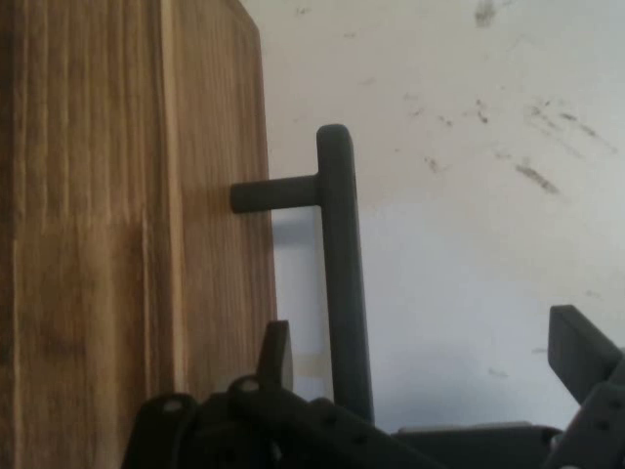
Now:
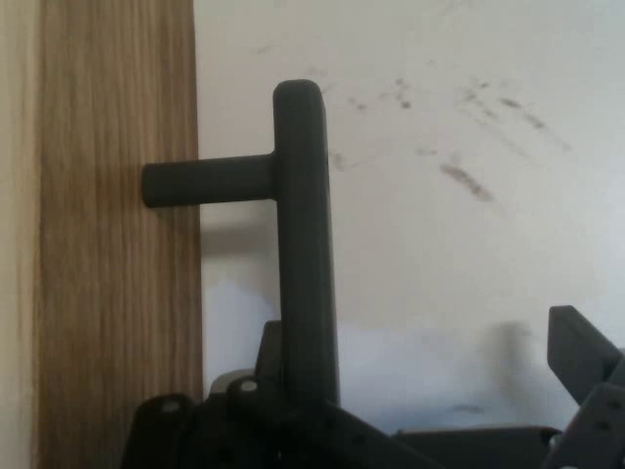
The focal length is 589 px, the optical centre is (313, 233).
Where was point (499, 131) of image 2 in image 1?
[560, 138]
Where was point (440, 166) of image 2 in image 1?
[515, 166]
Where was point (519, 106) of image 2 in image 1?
[575, 119]
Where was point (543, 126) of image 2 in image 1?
[594, 134]
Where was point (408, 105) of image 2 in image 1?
[487, 120]
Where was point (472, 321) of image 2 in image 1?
[542, 286]
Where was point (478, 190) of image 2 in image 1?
[546, 184]
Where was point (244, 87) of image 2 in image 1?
[355, 111]
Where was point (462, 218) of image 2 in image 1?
[532, 207]
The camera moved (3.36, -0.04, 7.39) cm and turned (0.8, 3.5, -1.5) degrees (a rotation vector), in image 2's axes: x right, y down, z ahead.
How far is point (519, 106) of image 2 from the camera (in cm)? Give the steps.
In image 1: (575, 119)
Lens distortion: small
With the camera's turn undone = (575, 119) rotated by (-0.8, -3.5, 1.5) degrees = (535, 136)
Shift in y = 136 − 106 = 30 px
Pixels from centre = 136 − 233 = -97 px
Depth = (focal length × move down − pixels from centre × move ahead) ÷ shift = (589 × (-0.04) − (-97) × 7.39) ÷ 30 = (-23.56 − (-716.83)) ÷ 30 = 693.27 ÷ 30 = 23.1 cm
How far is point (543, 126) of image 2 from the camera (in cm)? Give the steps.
In image 1: (594, 134)
Lens distortion: small
With the camera's turn undone = (594, 134) rotated by (-0.8, -3.5, 1.5) degrees = (553, 152)
Shift in y = 152 − 126 = 26 px
Pixels from centre = 152 − 233 = -81 px
Depth = (focal length × move down − pixels from centre × move ahead) ÷ shift = (589 × (-0.04) − (-81) × 7.39) ÷ 26 = (-23.56 − (-598.59)) ÷ 26 = 575.03 ÷ 26 = 22.1 cm
